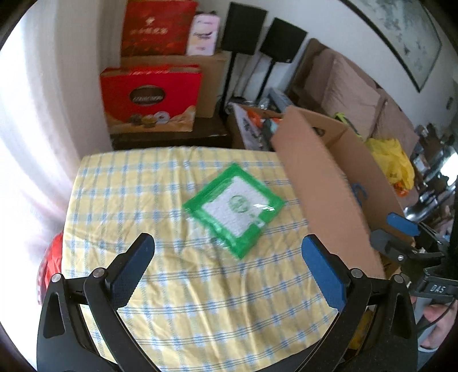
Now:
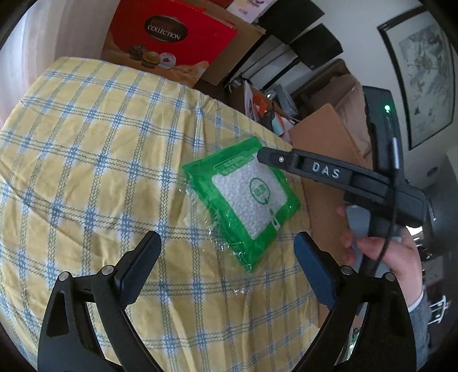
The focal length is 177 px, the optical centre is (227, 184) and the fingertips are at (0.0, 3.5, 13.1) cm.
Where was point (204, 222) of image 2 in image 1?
[203, 234]
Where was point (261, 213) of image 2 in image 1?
[242, 218]
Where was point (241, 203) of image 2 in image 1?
[225, 216]
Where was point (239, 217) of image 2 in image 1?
[224, 226]
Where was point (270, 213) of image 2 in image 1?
[251, 217]
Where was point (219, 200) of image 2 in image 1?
[208, 218]
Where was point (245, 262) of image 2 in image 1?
[233, 253]
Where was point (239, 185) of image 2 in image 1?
[221, 205]
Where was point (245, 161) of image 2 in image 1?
[226, 186]
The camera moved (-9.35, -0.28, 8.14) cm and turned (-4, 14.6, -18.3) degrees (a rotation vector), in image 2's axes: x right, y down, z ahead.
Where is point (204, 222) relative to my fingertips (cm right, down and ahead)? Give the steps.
Same point in image 1: (203, 234)
Lens distortion: small
Corrected for the turn = (203, 234) rotated by (4, -14.6, 18.3) degrees = (142, 206)
Parallax in x = 142 - 204 = -62 px
Pixels from centre = 142 - 227 = -85 px
Depth = (focal length * move right - pixels from centre * move ahead) / parallax = (177 * (-9.35) - (-85) * 8.14) / (-62) = (-1654.95 - (-691.9)) / (-62) = -963.05 / (-62) = 15.5 cm
Right of the camera = (x - centre x) * depth / focal length = (204 - 227) * 15.5 / 177 = -2.0 cm
Down from the camera = (y - centre y) * depth / focal length = (222 - 184) * 15.5 / 177 = 3.3 cm
Offset = (right, down, depth) - fingertips = (-2.0, 3.3, 15.5) - (0.0, 3.5, 13.1) = (-2.0, -0.2, 2.4) cm
Between the fingers? no
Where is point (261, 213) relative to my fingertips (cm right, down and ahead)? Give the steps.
Same point in image 1: (242, 218)
Lens distortion: small
Corrected for the turn = (242, 218) rotated by (4, -14.6, 18.3) degrees = (188, 202)
Parallax in x = 188 - 261 = -73 px
Pixels from centre = 188 - 227 = -39 px
Depth = (focal length * move right - pixels from centre * move ahead) / parallax = (177 * (-9.35) - (-39) * 8.14) / (-73) = (-1654.95 - (-317.46)) / (-73) = -1337.49 / (-73) = 18.3 cm
Right of the camera = (x - centre x) * depth / focal length = (261 - 227) * 18.3 / 177 = 3.5 cm
Down from the camera = (y - centre y) * depth / focal length = (213 - 184) * 18.3 / 177 = 3.0 cm
Offset = (right, down, depth) - fingertips = (3.5, 3.0, 18.3) - (0.0, 3.5, 13.1) = (3.5, -0.5, 5.2) cm
Between the fingers? no
